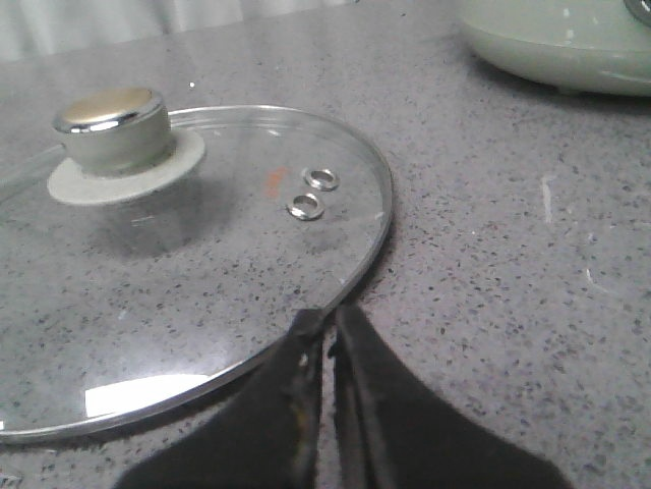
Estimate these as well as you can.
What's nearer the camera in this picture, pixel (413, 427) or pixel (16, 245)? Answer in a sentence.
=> Pixel (413, 427) is in front.
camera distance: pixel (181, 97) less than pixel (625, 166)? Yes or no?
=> No.
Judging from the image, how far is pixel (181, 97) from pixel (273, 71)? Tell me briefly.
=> 0.081 meters or so.
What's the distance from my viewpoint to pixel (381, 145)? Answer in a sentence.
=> That's 0.295 meters.
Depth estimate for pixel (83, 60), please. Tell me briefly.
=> Maybe 0.556 meters.
